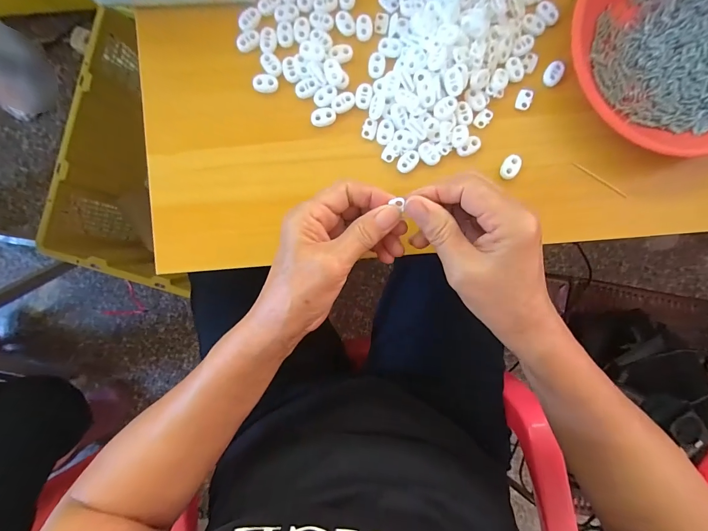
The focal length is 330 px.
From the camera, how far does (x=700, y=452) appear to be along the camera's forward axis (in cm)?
46.5

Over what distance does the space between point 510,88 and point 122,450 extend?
0.450 metres

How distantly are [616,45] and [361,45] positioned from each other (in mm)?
234

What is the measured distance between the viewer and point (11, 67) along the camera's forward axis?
0.753 metres

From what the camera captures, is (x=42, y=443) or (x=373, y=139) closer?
(x=373, y=139)

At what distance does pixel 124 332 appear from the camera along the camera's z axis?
82.5 centimetres

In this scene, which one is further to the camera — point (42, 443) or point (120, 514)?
point (42, 443)

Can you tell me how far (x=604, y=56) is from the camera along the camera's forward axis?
30.2 cm

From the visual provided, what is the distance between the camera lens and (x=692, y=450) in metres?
0.463

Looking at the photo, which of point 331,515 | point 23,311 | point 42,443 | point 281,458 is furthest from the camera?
point 23,311

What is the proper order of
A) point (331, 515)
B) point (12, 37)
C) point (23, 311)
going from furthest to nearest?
point (23, 311), point (12, 37), point (331, 515)

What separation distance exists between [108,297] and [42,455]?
384 millimetres

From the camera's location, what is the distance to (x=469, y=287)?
226 millimetres

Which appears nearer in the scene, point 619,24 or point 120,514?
point 120,514

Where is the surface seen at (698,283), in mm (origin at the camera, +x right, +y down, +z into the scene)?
(872, 46, 835)

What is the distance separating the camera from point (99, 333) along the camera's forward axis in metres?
0.845

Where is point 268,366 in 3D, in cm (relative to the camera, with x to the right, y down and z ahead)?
(-6.7, 7.9, 25.9)

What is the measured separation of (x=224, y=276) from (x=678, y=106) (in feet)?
1.644

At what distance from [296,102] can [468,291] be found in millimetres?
228

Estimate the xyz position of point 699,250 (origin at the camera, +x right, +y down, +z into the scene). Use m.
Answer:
(0.876, -0.037, 0.837)

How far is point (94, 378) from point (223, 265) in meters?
0.783

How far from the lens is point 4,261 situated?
0.825 m

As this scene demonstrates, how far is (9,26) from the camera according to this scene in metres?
0.722
